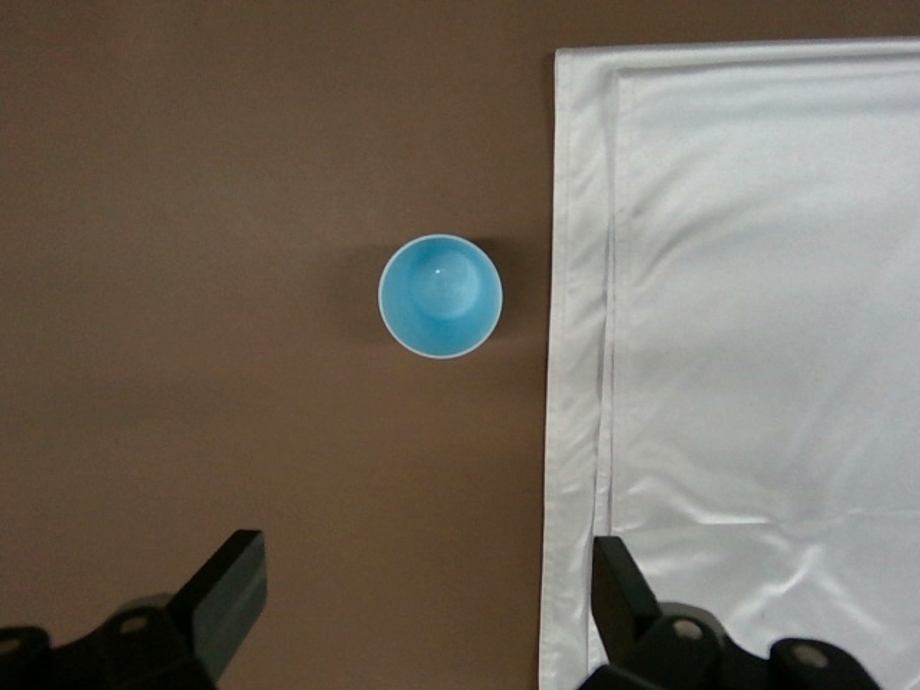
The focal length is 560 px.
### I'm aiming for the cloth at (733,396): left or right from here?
right

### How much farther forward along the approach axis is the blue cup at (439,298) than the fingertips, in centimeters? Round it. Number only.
27

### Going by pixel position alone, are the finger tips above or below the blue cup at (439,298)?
below

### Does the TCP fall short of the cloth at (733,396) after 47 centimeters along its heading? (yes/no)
no

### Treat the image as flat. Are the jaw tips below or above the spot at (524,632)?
above

